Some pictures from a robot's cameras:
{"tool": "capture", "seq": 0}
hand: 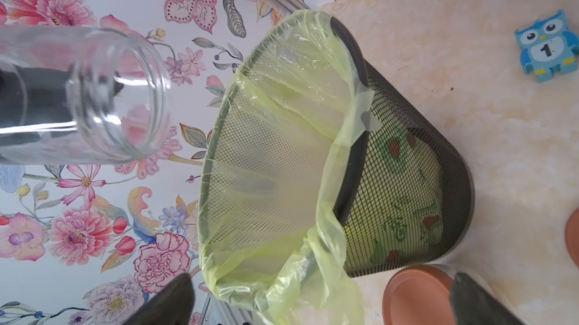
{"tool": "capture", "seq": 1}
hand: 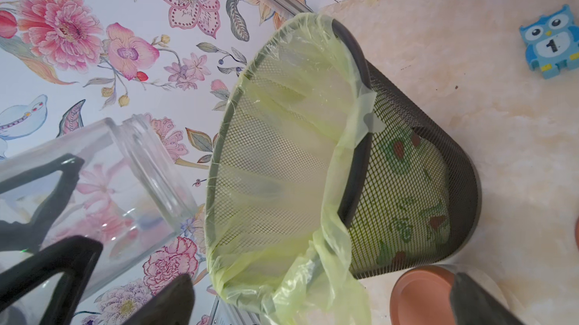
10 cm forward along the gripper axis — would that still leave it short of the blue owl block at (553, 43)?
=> Yes
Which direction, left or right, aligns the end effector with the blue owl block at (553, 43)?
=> Right
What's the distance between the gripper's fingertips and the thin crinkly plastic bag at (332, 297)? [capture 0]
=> 4.3 cm
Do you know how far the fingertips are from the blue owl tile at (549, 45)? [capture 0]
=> 37.0 cm
